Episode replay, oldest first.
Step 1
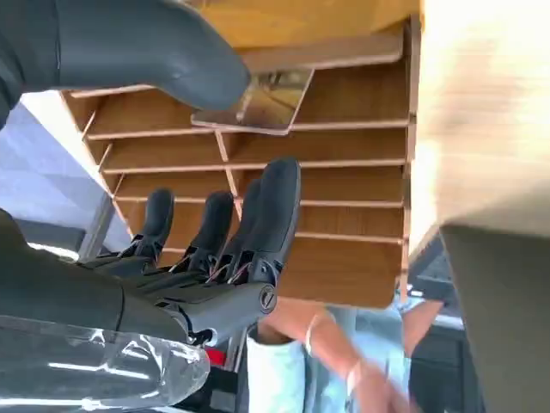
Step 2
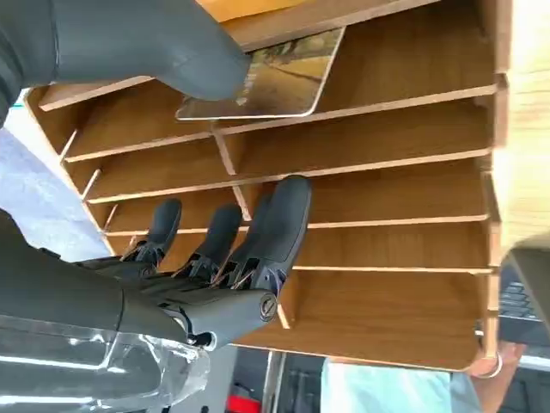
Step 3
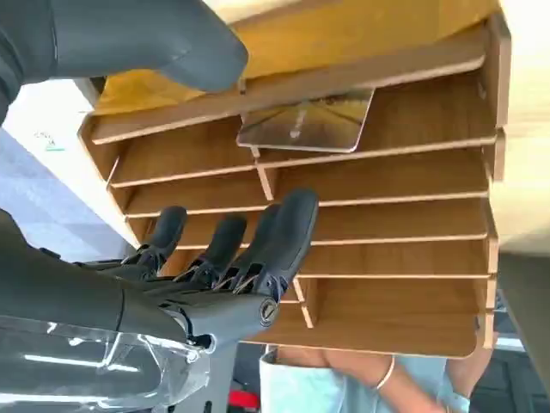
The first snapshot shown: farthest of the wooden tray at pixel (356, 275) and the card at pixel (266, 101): The wooden tray.
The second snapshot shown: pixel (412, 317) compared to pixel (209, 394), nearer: Pixel (412, 317).
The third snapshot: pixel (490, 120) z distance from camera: 16.4 cm.
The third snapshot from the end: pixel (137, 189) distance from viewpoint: 26.7 cm.
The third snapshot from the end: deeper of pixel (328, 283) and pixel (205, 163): Pixel (328, 283).
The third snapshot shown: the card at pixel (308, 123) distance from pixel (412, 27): 6.2 cm.
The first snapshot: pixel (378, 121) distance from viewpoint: 18.8 cm.
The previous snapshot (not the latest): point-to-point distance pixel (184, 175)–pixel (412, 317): 15.3 cm.
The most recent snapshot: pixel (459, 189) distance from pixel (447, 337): 12.4 cm.
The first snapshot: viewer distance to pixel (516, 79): 25.3 cm.
